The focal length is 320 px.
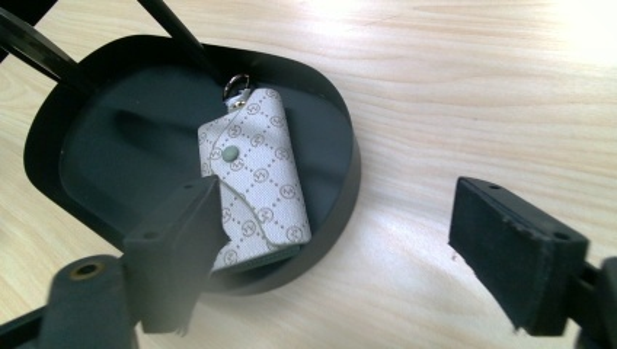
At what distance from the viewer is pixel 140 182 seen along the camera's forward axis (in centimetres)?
24.0

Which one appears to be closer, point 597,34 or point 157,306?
point 157,306

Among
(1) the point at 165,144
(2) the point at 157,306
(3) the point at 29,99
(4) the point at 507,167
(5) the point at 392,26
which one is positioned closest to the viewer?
(2) the point at 157,306

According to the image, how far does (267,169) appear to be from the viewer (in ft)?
0.590

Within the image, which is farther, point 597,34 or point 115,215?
point 115,215

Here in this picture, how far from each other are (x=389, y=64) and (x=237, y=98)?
0.356 ft

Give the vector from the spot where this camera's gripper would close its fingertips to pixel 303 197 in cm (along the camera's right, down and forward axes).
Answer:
(-1.1, 0.5, 7.8)

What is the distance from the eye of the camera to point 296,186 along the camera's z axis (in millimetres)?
178

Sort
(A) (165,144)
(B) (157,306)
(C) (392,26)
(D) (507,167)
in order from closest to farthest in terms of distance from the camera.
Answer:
(B) (157,306) → (D) (507,167) → (C) (392,26) → (A) (165,144)

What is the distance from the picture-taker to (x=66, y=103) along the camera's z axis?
292 millimetres

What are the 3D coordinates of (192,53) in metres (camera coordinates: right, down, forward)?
(-0.084, -0.089, 0.230)

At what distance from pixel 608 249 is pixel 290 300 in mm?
148

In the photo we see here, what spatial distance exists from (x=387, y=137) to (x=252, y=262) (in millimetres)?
107

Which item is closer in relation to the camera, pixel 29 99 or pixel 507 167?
pixel 507 167

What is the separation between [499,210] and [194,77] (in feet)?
0.851

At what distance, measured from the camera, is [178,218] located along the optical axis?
72 millimetres

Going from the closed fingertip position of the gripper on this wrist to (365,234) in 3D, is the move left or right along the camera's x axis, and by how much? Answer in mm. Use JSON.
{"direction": "right", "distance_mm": 23}

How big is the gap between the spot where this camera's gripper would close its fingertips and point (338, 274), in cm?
7.1

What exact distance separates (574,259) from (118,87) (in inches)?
13.80

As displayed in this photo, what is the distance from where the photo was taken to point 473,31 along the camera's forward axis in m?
0.204

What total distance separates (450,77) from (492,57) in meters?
0.028

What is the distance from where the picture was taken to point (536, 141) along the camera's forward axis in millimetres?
164

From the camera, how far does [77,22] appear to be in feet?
1.305

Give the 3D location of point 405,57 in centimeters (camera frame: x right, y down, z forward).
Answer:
(6.6, -8.0, 21.3)

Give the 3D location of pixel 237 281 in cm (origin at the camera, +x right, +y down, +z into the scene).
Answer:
(-3.9, 5.9, 17.6)

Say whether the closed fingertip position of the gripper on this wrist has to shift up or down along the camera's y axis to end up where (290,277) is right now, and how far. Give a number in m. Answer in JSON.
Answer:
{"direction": "down", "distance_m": 0.045}

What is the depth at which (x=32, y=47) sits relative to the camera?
22.7 cm
